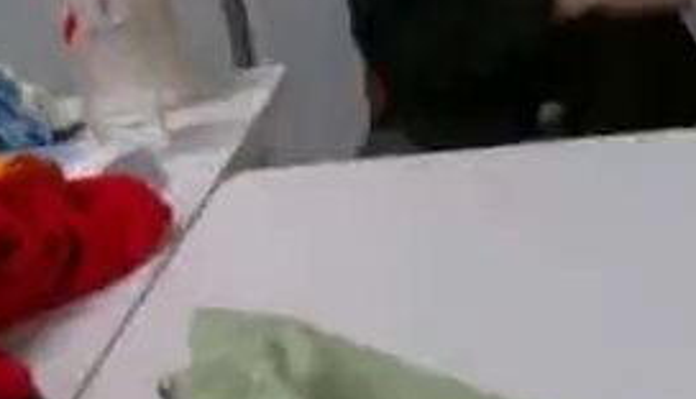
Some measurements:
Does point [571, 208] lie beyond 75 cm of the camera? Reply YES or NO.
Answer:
NO
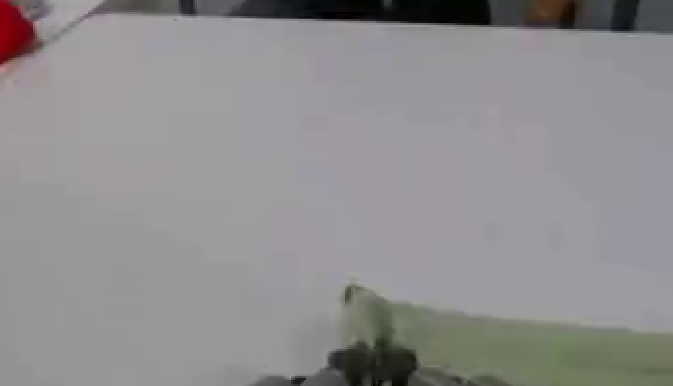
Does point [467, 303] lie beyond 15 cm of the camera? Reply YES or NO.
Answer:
YES
